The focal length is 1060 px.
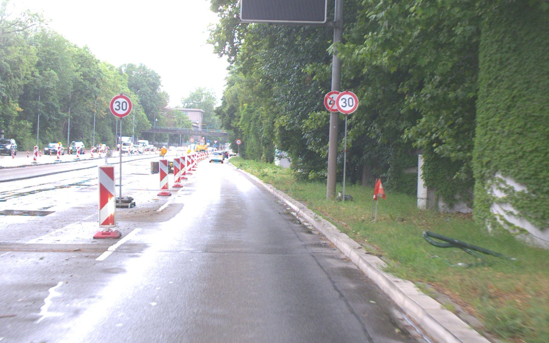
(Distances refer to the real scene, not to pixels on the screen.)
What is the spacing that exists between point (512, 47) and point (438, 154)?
787 cm

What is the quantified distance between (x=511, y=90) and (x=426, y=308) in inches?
387

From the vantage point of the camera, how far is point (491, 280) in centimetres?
1005

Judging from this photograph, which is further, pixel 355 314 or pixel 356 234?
pixel 356 234

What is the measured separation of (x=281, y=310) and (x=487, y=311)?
8.00 ft

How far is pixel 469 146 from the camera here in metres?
22.5

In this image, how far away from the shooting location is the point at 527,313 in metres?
8.44

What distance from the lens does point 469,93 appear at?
21.7 m

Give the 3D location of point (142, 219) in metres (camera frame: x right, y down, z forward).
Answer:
(-2.87, 1.04, 22.93)

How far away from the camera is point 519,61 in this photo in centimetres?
1830

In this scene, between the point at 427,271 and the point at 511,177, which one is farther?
the point at 511,177

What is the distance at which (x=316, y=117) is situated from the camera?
123ft

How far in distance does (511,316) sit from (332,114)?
77.4 ft

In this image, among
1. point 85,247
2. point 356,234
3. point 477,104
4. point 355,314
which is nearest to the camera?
point 355,314

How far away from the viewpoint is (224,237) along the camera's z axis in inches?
745

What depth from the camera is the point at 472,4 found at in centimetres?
2087

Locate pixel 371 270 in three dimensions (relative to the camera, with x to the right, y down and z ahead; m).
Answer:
(1.22, 1.24, 13.34)

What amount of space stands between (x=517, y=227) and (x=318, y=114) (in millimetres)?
13851

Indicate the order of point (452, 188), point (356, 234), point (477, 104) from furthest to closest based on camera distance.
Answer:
point (452, 188) > point (477, 104) > point (356, 234)

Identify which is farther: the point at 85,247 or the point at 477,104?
the point at 477,104

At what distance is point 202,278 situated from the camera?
12.7 m

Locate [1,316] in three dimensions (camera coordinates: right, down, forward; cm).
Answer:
(-238, 126, 920)

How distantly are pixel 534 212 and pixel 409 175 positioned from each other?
1296 cm
